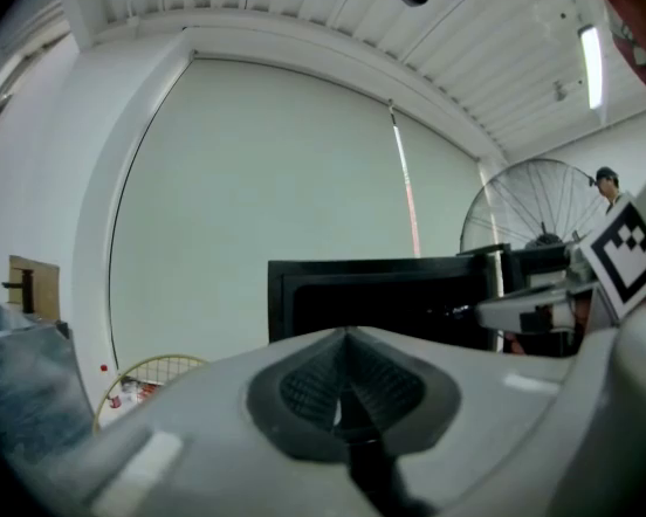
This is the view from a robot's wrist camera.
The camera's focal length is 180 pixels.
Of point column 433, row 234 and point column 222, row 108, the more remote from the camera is point column 433, row 234.
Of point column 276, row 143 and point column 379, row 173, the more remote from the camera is point column 379, row 173.
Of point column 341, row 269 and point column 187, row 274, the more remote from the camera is point column 187, row 274.
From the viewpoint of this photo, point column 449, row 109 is 115 centimeters away.
